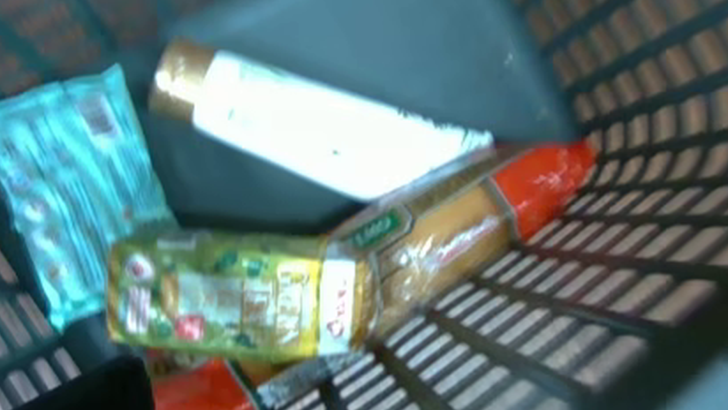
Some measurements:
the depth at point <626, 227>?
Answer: 27.4 centimetres
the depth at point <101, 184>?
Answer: 34.3 centimetres
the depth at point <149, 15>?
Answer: 33.9 centimetres
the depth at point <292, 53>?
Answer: 38.9 centimetres
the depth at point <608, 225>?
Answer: 29.0 centimetres
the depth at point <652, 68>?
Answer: 31.1 centimetres
